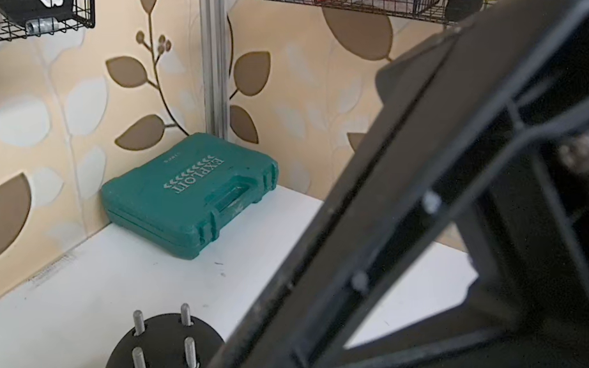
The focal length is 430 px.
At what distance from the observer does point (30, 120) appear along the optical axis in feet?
1.730

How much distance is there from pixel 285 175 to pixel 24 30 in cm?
57.2

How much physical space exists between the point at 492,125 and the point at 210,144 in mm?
737

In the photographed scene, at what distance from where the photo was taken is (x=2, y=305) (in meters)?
0.506

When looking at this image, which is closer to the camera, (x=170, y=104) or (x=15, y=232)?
(x=15, y=232)

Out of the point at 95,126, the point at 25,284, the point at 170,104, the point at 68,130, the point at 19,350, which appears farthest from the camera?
the point at 170,104

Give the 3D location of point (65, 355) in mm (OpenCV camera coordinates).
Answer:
(-261, 183, 456)

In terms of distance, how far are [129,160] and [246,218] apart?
8.57 inches

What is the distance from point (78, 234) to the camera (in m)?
0.634

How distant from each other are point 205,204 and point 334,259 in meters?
0.572

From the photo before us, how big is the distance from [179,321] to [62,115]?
0.355 m

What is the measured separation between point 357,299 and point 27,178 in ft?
1.965

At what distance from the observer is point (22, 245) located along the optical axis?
55.4 cm

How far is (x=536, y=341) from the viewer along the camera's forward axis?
80 mm

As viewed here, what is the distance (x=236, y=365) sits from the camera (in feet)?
0.238

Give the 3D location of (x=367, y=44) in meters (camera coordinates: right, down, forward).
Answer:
(0.110, -0.202, 0.690)

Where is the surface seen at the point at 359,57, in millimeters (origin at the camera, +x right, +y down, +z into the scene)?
(100, -186, 704)

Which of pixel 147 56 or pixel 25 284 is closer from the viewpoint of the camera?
pixel 25 284

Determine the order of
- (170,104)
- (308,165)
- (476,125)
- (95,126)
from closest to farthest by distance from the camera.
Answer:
(476,125) < (95,126) < (170,104) < (308,165)

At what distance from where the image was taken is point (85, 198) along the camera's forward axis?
0.634 meters

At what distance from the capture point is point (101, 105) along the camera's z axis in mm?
622

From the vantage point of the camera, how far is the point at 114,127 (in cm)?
65.2
